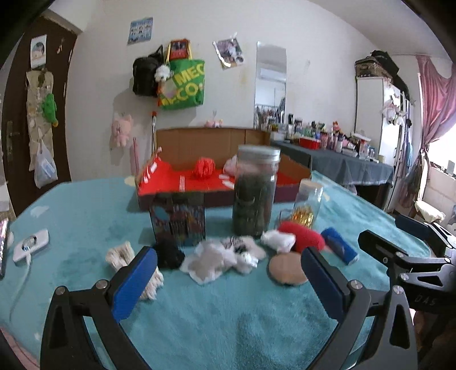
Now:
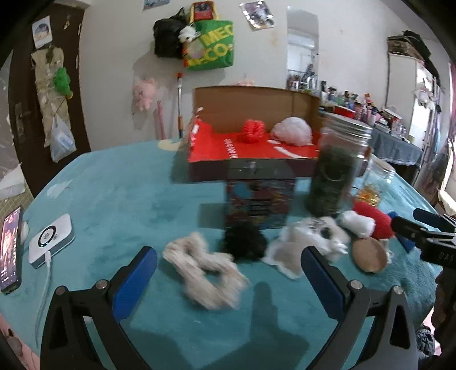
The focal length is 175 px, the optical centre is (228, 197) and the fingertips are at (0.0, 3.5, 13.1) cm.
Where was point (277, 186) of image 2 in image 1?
[189, 210]
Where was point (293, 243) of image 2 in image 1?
[204, 256]
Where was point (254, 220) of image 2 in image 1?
[176, 238]
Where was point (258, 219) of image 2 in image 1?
[179, 237]
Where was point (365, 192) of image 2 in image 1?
[295, 213]
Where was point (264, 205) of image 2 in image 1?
[181, 226]
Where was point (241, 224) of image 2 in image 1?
[162, 240]
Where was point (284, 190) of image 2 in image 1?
[195, 213]
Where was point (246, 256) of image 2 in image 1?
[164, 264]
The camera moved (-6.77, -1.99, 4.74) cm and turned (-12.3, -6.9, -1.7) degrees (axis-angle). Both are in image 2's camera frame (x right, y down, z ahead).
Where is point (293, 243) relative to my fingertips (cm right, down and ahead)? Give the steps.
In image 1: (204, 256)
Lens distortion: too large to triangulate
Depth by eye ~ 15.4 cm
Right of the camera ~ 6.1 cm
Down from the camera ~ 4.4 cm
From the fingertips = (right, down, depth) - fingertips = (6.1, 4.4, 15.4) - (0.0, 3.5, 13.1) = (6.1, 0.9, 2.3) cm
Between the fingers? no
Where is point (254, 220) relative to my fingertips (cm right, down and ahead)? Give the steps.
In image 1: (176, 238)
Lens distortion: small
With the camera's turn undone = (176, 238) rotated by (12.3, 6.9, 1.7) degrees = (199, 198)
Parallax in x = 199 - 254 = -55 px
Pixels from centre = 199 - 228 = -29 px
Depth = (focal length * move right - pixels from centre * move ahead) / parallax = (175 * (-6.77) - (-29) * 4.74) / (-55) = (-1184.75 - (-137.46)) / (-55) = -1047.29 / (-55) = 19.0 cm
Right of the camera = (x - centre x) * depth / focal length = (254 - 228) * 19.0 / 175 = 2.8 cm
Down from the camera = (y - centre y) * depth / focal length = (220 - 197) * 19.0 / 175 = 2.5 cm
From the fingertips = (right, down, depth) - fingertips = (2.8, 2.5, 19.0) - (0.0, 3.5, 13.1) = (2.8, -1.0, 5.9) cm
Between the fingers? no
